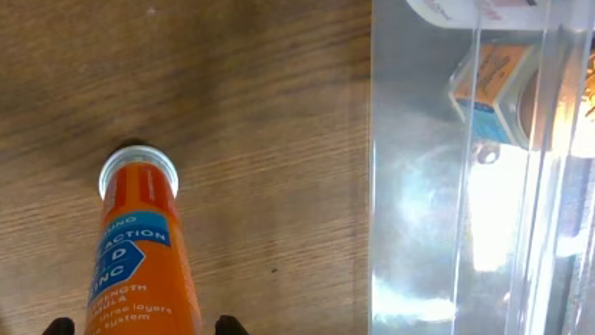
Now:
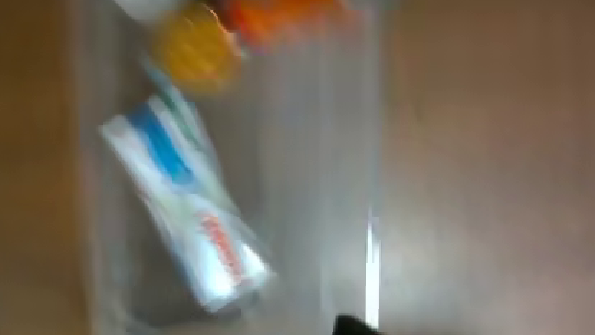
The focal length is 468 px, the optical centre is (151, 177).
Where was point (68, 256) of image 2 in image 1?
[311, 329]
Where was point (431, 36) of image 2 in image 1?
out of view
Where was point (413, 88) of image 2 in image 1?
out of view
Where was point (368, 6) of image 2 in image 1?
out of view
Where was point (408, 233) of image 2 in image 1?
out of view
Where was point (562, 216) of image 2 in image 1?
out of view
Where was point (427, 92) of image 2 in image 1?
out of view
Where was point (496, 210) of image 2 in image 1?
out of view
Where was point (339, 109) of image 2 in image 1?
out of view
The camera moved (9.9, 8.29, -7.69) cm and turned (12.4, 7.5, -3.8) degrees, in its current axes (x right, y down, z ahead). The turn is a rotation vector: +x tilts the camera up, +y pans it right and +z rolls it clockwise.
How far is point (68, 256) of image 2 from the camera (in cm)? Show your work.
Match in image 1: (311, 329)
Lens distortion: small
Without the rotation = (311, 329) rotated by (-12.4, -7.5, 3.8) degrees = (243, 453)
Shift in y = 453 − 256 = 197 px
Pixels from centre = 453 − 177 = 276 px
Depth = (focal length × move down − pixels from centre × move ahead) / shift = (468 × 8.29 − 276 × (-7.69)) / 197 = (3879.72 − (-2122.44)) / 197 = 6002.16 / 197 = 30.5 cm
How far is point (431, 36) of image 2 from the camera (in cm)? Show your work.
Match in image 1: out of view, so can't triangulate
Estimated depth ≈ 33.5 cm
